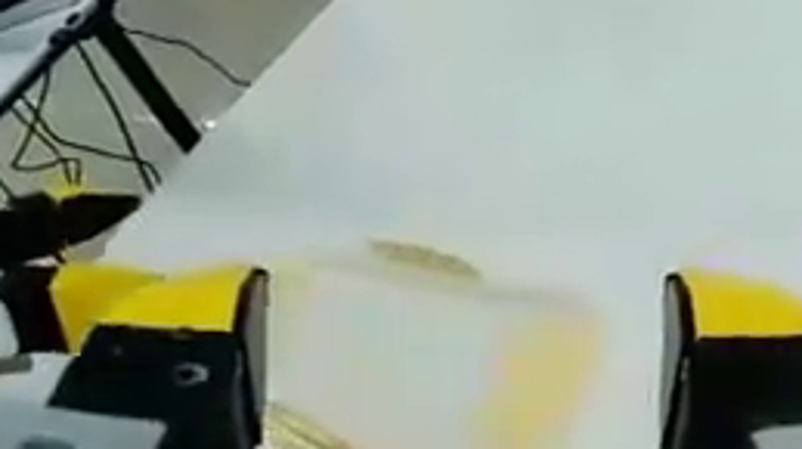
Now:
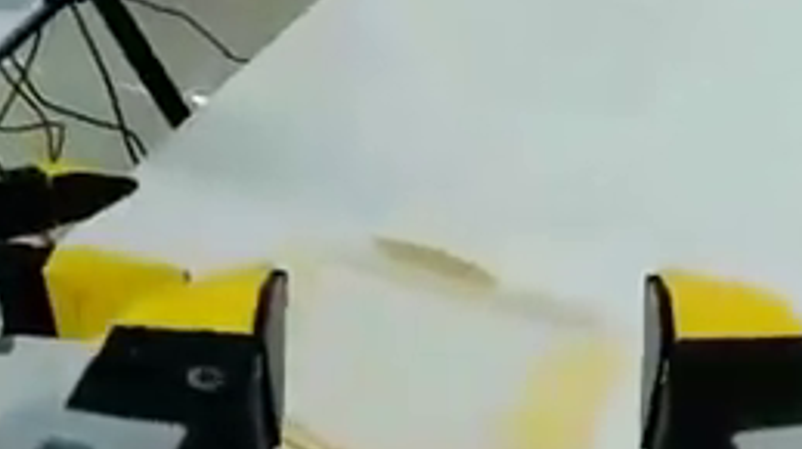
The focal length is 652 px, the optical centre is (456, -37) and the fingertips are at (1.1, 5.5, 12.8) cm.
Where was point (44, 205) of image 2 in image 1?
[55, 229]
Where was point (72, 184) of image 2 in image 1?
[79, 206]
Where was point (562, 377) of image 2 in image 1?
[545, 360]
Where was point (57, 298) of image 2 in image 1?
[65, 314]
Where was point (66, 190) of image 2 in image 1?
[74, 212]
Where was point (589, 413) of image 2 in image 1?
[574, 394]
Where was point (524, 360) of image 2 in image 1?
[511, 347]
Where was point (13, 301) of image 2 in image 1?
[27, 321]
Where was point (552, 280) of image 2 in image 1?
[536, 269]
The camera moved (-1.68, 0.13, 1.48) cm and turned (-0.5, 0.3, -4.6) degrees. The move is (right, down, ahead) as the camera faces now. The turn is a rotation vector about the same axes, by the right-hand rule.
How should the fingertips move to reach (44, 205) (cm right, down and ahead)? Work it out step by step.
Match in image 1: (55, 229)
Lens distortion: too large to triangulate
Depth ≈ 23.4 cm
Right of the camera ≈ -18.4 cm
Down from the camera ≈ 10.8 cm
Offset = (right, down, depth) - fingertips = (-18.4, 10.8, 23.4) - (1.1, 5.5, 12.8) = (-19.5, 5.3, 10.6) cm
If I closed now, would that point be between the fingertips? no
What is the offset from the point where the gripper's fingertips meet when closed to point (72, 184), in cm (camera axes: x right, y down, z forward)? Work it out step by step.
Match in image 1: (79, 206)
Lens distortion: too large to triangulate
Depth ≈ 24.8 cm
Right of the camera ≈ -17.5 cm
Down from the camera ≈ 10.1 cm
Offset = (right, down, depth) - fingertips = (-17.5, 10.1, 24.8) - (1.1, 5.5, 12.8) = (-18.6, 4.6, 12.0) cm
If I closed now, would that point be between the fingertips? no
